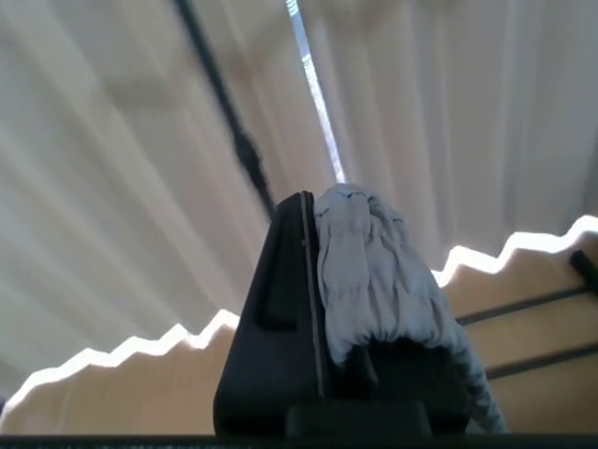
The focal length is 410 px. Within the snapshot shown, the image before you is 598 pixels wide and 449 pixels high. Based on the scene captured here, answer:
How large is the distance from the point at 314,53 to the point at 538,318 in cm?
89.7

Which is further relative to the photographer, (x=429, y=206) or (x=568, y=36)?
(x=429, y=206)

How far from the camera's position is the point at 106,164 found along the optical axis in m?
0.875

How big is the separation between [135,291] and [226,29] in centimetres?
77.1

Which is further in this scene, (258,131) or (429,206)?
(429,206)

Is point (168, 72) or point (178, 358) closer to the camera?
point (168, 72)

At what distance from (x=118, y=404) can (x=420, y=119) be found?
3.980ft

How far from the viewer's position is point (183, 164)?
891 mm

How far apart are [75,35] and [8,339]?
1.049m

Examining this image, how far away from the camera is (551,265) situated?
1186mm

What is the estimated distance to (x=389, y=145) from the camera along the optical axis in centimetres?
94.0

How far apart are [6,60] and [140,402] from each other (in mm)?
1013

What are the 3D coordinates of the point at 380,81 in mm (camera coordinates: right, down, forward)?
(163, -290, 835)

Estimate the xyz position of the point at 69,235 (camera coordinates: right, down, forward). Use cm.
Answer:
(-56.5, 2.5, 98.6)

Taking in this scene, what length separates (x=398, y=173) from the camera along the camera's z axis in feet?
3.265

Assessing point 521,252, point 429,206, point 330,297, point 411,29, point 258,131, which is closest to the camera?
point 330,297

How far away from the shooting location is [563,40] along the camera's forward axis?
31.91 inches

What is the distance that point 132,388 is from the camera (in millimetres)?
1300

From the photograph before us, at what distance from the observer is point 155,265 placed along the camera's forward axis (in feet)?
3.622

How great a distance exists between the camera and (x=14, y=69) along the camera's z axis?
71.3 cm

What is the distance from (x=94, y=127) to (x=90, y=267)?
0.429m

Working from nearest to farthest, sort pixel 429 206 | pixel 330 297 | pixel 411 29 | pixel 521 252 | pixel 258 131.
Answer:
pixel 330 297 → pixel 411 29 → pixel 258 131 → pixel 429 206 → pixel 521 252

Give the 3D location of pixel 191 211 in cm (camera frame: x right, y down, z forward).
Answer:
(-26.1, -3.3, 97.9)
